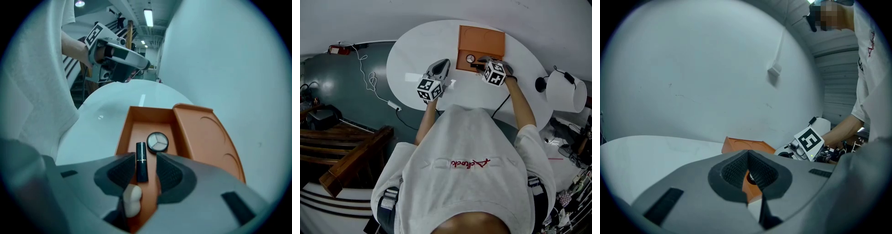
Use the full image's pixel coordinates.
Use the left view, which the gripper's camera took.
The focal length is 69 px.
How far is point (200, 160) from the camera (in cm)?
7.8
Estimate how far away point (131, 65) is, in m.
0.122
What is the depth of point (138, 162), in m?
0.111
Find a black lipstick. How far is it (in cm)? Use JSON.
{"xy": [141, 165], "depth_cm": 10.7}
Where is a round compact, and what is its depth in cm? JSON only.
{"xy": [158, 142], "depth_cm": 14.5}
